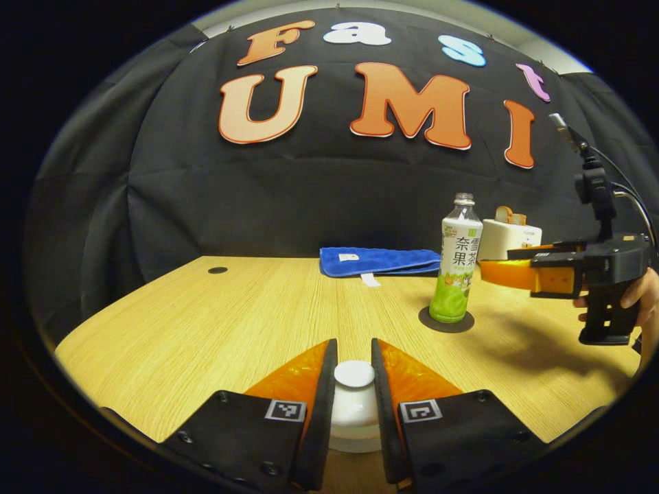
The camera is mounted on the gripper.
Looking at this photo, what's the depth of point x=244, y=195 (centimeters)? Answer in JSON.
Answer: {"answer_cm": 59.2}
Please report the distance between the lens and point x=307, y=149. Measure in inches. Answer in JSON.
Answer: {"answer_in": 21.5}
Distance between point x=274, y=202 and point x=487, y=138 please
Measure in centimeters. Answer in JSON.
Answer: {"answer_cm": 69.3}
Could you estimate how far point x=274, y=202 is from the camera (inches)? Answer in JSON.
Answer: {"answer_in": 23.6}
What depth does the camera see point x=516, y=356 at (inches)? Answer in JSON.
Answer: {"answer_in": 6.9}
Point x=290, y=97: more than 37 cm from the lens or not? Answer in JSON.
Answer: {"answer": true}
